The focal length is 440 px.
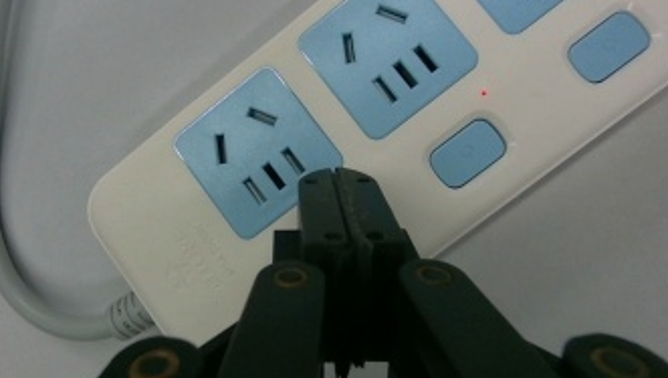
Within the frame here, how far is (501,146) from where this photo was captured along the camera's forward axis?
0.112 meters

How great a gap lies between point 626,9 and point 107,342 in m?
0.180

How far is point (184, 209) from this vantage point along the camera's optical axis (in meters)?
0.116

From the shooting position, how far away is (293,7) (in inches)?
5.67

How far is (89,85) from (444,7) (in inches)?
4.72

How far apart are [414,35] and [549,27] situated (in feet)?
0.107

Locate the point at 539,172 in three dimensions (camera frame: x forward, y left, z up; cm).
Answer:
(11.2, -5.0, 0.4)

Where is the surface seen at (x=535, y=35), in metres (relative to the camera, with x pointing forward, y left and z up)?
(0.111, -0.050, 0.038)

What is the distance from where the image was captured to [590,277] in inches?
5.49

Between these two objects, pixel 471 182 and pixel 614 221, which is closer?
pixel 471 182

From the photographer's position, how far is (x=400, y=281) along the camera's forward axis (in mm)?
70

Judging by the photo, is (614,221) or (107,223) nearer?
(107,223)

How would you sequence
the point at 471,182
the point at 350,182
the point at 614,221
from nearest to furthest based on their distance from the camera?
1. the point at 350,182
2. the point at 471,182
3. the point at 614,221

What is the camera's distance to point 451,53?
112 millimetres

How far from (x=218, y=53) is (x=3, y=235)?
102 millimetres

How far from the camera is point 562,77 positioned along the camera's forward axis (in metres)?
0.111

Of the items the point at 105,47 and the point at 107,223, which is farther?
the point at 105,47

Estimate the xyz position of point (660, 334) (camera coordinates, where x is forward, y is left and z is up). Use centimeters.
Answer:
(13.9, -9.6, -4.3)

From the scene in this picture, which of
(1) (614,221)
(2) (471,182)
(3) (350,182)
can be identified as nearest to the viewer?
(3) (350,182)

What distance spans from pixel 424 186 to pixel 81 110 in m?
0.120

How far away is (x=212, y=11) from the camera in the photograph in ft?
0.475

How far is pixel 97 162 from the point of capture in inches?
5.80

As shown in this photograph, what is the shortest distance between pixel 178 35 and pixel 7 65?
66 mm
